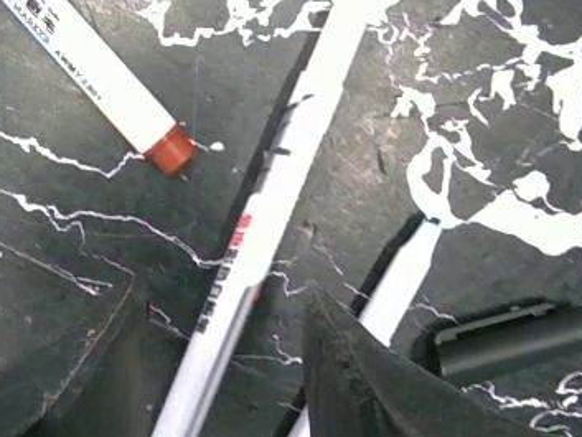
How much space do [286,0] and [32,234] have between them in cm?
7.7

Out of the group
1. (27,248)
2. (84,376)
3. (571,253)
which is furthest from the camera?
(571,253)

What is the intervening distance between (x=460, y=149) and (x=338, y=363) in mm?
80

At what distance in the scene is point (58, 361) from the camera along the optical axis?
0.099 metres

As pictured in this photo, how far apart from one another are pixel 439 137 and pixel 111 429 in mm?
99

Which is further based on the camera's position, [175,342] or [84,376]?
[175,342]

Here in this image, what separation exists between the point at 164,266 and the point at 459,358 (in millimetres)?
73

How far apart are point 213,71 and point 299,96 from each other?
20 millimetres

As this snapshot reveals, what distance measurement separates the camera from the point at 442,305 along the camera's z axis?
0.179 metres

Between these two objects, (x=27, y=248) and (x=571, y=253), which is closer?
(x=27, y=248)

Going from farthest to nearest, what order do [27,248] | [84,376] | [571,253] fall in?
[571,253] > [27,248] > [84,376]

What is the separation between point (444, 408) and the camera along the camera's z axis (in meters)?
0.087

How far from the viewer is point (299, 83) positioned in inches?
6.16

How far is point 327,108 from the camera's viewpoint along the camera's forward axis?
0.157 meters

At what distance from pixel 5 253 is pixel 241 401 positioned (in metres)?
0.067

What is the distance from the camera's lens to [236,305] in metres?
0.162

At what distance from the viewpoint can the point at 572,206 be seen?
0.180 metres

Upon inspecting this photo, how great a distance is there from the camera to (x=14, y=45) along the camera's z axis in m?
0.149

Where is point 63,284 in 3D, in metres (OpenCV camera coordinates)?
(-0.053, 0.015, 0.162)

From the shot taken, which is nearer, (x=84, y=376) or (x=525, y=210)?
(x=84, y=376)

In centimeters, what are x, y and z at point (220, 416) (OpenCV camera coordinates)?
(-1.8, 4.9, 17.5)

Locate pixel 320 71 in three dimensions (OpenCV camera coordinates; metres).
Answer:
(0.006, -0.032, 0.157)

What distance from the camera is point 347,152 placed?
6.57 inches
